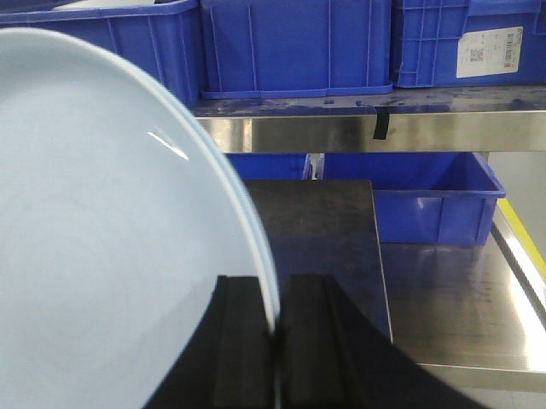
Input: Any idea how far the spot at pixel (x=513, y=275) is from the spot at pixel (x=132, y=220) (cm)? A rough figure will do.
Output: 109 cm
Input: Any idea how far the spot at pixel (x=163, y=198) is from the spot at pixel (x=374, y=142) (cm)? A rough figure will do.
Output: 49 cm
Input: Any idea how far the spot at pixel (x=373, y=17) is from the spot at pixel (x=39, y=376) (cm)? A rough figure will do.
Output: 69 cm
Input: Find the depth of the spot at pixel (x=132, y=220). I need it in cm. A rough figure will do.
Output: 16 cm
Input: Please report the distance between the lens and the spot at pixel (x=374, y=142). I need it in cm. A rough figure will do.
Output: 61 cm
Input: Say how much deeper the spot at pixel (x=513, y=275) sits than the spot at pixel (x=39, y=376). I need it in cm. A rough figure will do.
Output: 85 cm
Input: What's the range from the camera to the spot at pixel (x=380, y=387) (cm)? A rough figure will do.
Output: 7 cm
